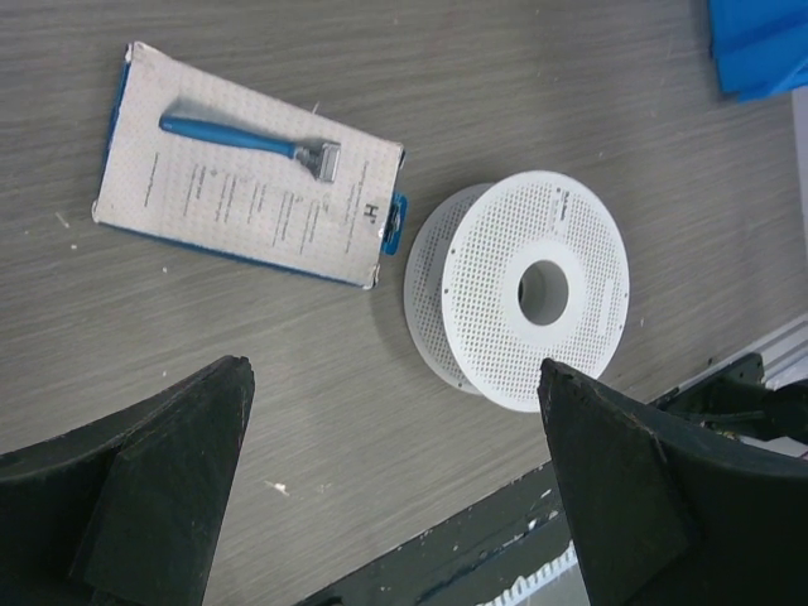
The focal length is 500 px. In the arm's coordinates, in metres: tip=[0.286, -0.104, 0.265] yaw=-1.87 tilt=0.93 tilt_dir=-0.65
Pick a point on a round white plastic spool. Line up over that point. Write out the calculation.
Round white plastic spool: pixel (431, 246)
Going straight down, the gripper lands at: (256, 321)
Error right in the picture ~ 0.142 m
Error up in the picture ~ 0.062 m
Picture right, in the arm's axes = (cos(yaw), sin(yaw)) = (cos(-1.87), sin(-1.87)) = (-0.295, -0.956)
Picture up, in the arm's axes = (-sin(yaw), cos(yaw)) = (0.956, -0.295)
Move = error right * picture right + error up * picture up = 0.142 * (-0.295, -0.956) + 0.062 * (0.956, -0.295) = (0.017, -0.154) m
Goal = tip + move = (0.286, -0.104) + (0.017, -0.154) = (0.303, -0.258) m
Distance to move = sqrt(0.017**2 + (-0.154)**2) = 0.155 m
Lined up before the move (within 0.02 m)? 0.155 >= 0.02, so no
